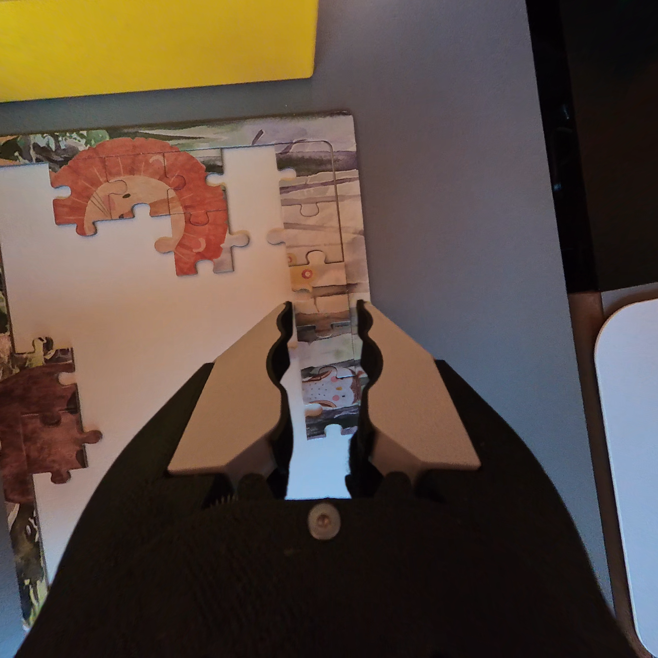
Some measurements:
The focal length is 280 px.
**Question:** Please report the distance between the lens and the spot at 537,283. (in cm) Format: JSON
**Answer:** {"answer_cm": 16.4}

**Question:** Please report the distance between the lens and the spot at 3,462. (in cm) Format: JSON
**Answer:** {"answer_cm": 15.5}

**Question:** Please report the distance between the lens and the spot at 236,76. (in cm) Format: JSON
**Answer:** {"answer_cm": 14.7}

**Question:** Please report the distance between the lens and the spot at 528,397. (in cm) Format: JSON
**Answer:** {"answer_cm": 16.7}

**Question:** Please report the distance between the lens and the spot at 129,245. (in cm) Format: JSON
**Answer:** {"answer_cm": 15.4}

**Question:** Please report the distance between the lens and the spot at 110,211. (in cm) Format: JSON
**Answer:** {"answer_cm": 15.3}

